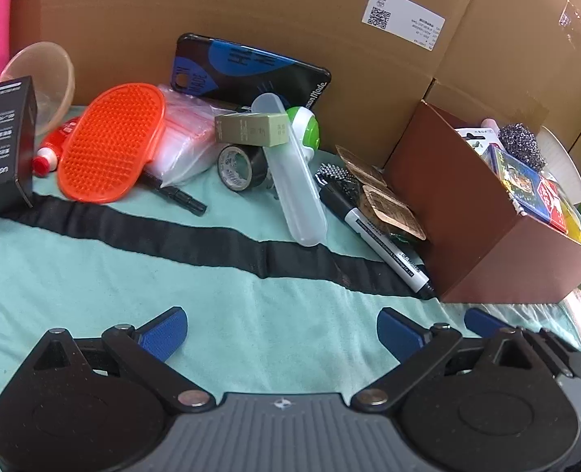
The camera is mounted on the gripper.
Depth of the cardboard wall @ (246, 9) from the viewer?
about 8.0 inches
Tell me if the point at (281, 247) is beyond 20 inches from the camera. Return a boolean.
false
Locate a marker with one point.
(380, 241)
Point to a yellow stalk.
not found
